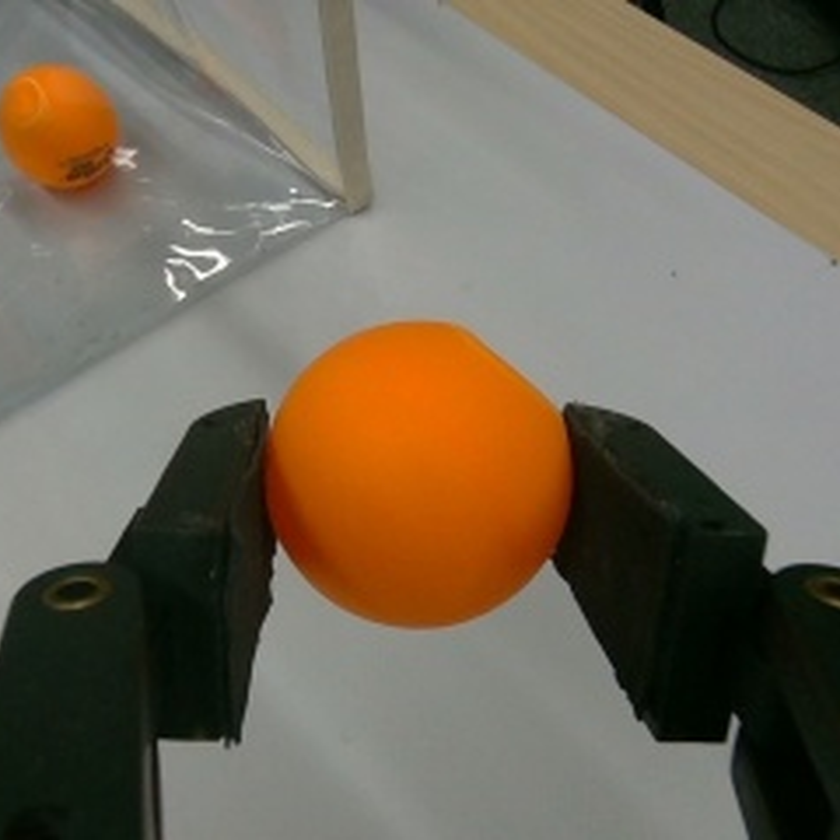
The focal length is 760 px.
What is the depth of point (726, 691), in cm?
7.1
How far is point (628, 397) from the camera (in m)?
0.239
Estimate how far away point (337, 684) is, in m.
0.194
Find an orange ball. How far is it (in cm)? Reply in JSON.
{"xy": [418, 449], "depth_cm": 7.2}
